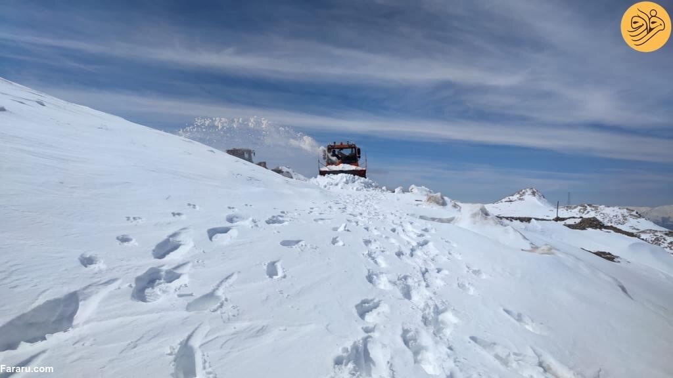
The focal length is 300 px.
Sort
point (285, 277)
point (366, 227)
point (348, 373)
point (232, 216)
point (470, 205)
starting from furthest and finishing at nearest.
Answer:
1. point (470, 205)
2. point (366, 227)
3. point (232, 216)
4. point (285, 277)
5. point (348, 373)

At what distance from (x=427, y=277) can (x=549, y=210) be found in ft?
73.1

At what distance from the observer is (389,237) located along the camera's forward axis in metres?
5.28

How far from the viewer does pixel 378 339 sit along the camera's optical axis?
265cm

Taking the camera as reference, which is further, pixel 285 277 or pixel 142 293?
pixel 285 277

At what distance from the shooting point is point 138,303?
2457 millimetres

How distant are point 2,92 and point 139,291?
8.72 m

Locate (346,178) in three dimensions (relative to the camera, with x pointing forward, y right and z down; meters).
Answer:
(16.14, 0.54, -0.58)

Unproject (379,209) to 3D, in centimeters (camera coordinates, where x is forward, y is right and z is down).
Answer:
(829, 117, 55)

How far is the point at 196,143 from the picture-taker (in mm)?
11141

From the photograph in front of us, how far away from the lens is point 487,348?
114 inches

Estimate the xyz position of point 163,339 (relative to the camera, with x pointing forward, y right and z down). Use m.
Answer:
(2.20, -1.25, 1.09)

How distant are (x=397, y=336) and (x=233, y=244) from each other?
218 centimetres

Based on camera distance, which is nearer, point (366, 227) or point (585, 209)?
point (366, 227)

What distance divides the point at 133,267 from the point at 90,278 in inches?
13.1

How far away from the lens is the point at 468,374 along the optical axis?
2.48 metres

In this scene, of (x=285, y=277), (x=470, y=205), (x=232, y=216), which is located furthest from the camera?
(x=470, y=205)

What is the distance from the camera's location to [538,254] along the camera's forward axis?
15.8 ft

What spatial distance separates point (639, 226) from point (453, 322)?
74.0 ft

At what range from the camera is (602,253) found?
24.6 ft

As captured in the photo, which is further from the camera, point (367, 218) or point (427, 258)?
point (367, 218)

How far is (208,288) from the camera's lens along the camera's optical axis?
282 centimetres

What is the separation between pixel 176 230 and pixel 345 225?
2711mm
